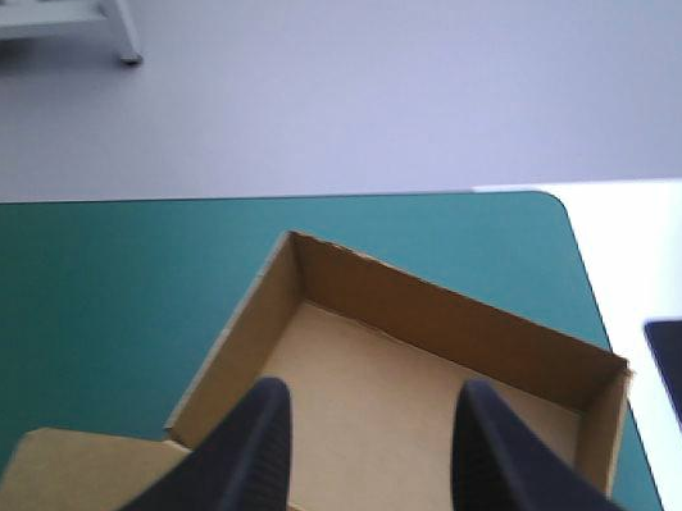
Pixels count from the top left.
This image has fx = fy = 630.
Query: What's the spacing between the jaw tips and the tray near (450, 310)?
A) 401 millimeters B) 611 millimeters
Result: A
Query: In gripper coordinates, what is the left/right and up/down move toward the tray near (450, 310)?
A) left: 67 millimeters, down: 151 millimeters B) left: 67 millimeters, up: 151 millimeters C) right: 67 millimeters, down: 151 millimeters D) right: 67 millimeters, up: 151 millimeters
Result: C
